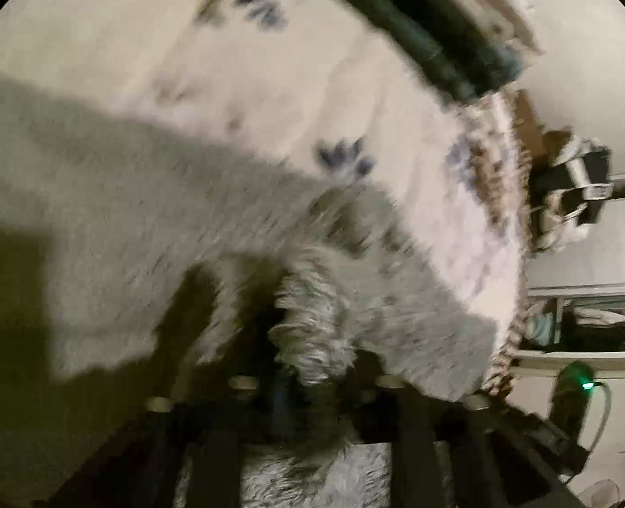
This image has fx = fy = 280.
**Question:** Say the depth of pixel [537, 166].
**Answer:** 1666 mm.

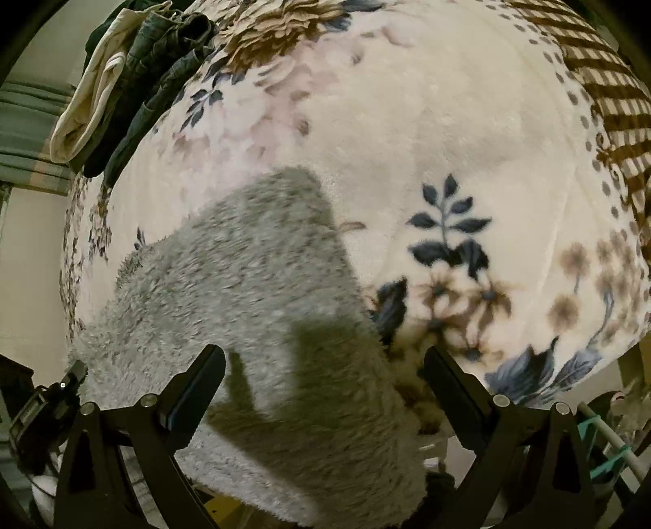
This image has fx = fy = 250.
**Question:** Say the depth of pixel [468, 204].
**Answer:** 150 mm.

